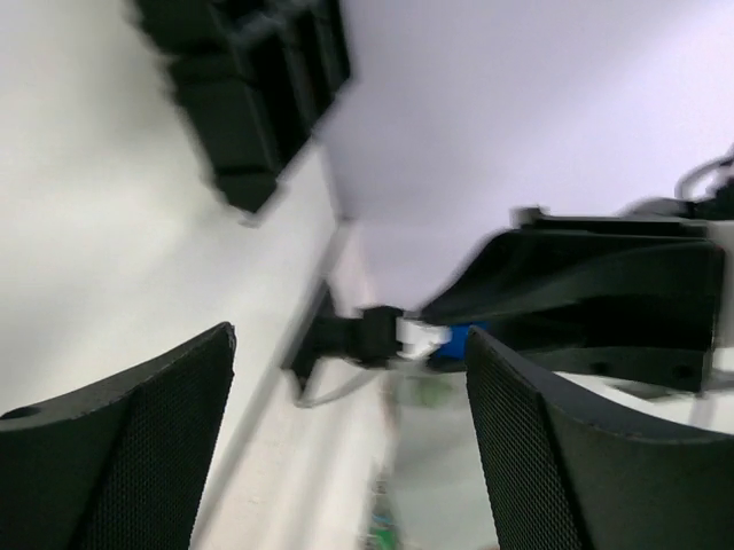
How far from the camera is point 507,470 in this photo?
10.2 centimetres

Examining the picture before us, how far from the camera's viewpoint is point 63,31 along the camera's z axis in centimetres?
29.4

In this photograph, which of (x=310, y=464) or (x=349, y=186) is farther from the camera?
(x=349, y=186)

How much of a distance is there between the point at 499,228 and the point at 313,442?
502mm

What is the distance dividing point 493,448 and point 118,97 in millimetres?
357

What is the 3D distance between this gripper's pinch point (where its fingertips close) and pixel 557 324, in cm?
11.1

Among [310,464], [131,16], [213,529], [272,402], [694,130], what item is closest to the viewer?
[131,16]

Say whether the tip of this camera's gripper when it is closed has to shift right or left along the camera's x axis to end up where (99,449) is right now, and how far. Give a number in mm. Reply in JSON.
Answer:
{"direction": "left", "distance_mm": 39}

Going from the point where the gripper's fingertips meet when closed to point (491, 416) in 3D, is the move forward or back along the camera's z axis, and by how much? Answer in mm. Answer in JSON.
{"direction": "back", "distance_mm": 35}

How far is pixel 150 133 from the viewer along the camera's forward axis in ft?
1.189

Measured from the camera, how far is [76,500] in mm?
69

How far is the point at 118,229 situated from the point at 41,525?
30.6 centimetres

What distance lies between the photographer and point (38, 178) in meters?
0.275

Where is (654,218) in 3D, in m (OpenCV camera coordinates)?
(0.137, -0.028, 0.211)

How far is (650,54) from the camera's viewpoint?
62.2 centimetres

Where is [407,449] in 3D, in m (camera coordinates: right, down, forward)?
(0.111, 0.453, 1.177)

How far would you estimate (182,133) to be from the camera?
1.303 ft

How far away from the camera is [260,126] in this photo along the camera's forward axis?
41.5 centimetres

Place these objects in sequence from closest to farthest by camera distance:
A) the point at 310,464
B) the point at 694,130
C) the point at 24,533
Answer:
the point at 24,533 < the point at 310,464 < the point at 694,130

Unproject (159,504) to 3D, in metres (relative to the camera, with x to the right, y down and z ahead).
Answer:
(-0.045, 0.049, 0.096)

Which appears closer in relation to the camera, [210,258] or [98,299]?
[98,299]

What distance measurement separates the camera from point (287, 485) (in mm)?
546

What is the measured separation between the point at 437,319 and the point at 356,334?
447 mm

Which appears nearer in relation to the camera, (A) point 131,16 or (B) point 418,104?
(A) point 131,16

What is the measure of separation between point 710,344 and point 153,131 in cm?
39.5

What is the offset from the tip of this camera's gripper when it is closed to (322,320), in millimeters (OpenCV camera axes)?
(-57, 45, 514)

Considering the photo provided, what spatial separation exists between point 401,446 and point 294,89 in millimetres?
911
